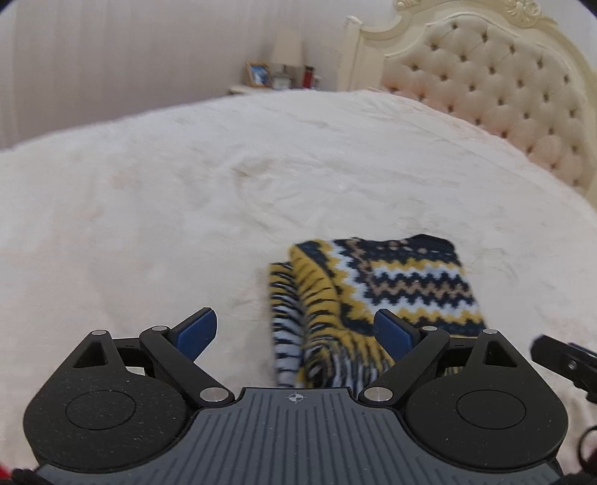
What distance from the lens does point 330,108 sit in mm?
815

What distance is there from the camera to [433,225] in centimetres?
41.1

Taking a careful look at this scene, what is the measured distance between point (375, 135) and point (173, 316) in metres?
0.67

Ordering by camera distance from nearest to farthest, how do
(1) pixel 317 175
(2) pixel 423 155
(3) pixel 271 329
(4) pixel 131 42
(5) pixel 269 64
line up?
(3) pixel 271 329 → (1) pixel 317 175 → (2) pixel 423 155 → (4) pixel 131 42 → (5) pixel 269 64

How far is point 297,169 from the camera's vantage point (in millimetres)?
472

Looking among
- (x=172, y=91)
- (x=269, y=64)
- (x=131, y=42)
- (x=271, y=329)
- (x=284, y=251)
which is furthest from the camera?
(x=269, y=64)

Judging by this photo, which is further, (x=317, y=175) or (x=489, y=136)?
(x=489, y=136)

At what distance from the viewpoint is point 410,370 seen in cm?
6.9

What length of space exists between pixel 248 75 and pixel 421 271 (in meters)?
1.55

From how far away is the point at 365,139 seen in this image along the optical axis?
0.64 meters

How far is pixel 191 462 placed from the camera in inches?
1.50

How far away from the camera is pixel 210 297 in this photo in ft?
0.83

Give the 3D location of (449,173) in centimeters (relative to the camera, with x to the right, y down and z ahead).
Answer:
(37.1, -18.5, 58.1)

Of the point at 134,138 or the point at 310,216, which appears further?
the point at 134,138

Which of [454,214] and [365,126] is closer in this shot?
[454,214]

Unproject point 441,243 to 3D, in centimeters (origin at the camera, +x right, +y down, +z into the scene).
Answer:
(17.9, -0.8, 30.9)

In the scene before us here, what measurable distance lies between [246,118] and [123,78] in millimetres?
780

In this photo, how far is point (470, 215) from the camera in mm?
450

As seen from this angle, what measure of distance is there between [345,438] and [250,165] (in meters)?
0.46

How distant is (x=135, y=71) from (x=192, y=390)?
4.406 feet

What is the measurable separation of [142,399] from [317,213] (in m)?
0.35

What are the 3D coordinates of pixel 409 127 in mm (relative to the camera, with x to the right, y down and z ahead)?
(390, -423, 831)

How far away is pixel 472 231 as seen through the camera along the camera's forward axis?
0.41 meters
